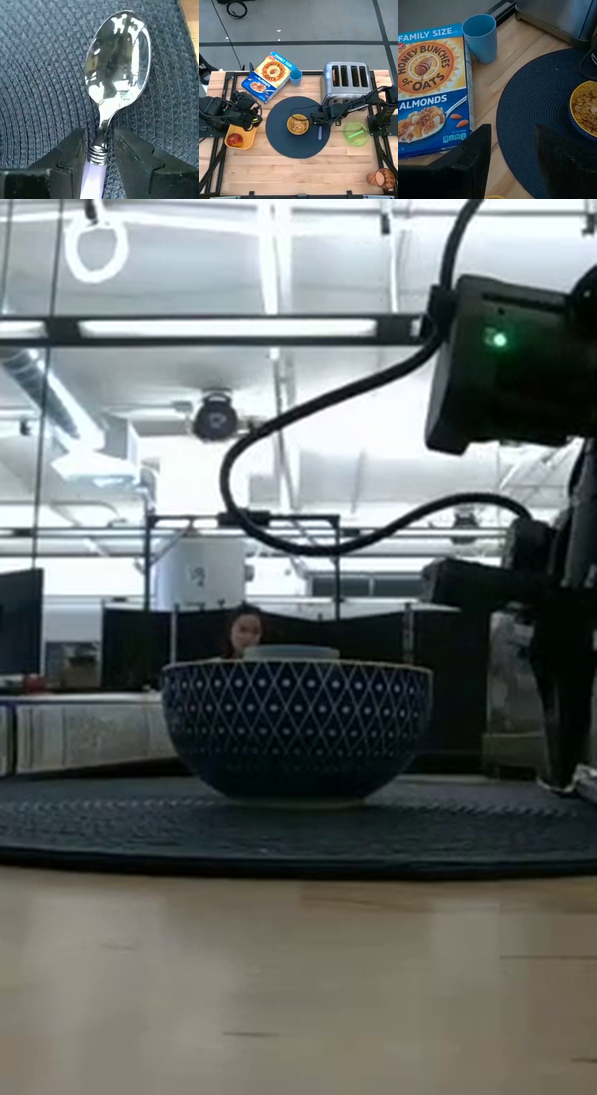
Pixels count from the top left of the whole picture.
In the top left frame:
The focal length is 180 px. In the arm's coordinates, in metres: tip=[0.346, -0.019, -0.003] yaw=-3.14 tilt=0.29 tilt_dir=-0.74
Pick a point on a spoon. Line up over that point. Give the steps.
Spoon: at (116, 60)
Going straight down, the gripper lands at: (101, 131)
Gap right in the image ≈ 0.008 m
Gap up in the image ≈ 0.041 m
Image right, in the arm's axes = (cos(yaw), sin(yaw)) = (cos(-3.14), sin(-3.14)) = (-1.000, -0.002)
Image up, in the arm's axes = (-sin(yaw), cos(yaw)) = (0.002, -1.000)
Move = gap right * image right + gap up * image up = 0.008 * (-1.000, -0.002) + 0.041 * (0.002, -1.000) = (-0.008, -0.041) m
New position = tip + move = (0.346, -0.019) + (-0.008, -0.041) = (0.338, -0.060) m
Length of the move = sqrt((-0.008)^2 + (-0.041)^2) = 0.042 m
Lined up already (within 0.02 m)? 0.042 >= 0.02, so no
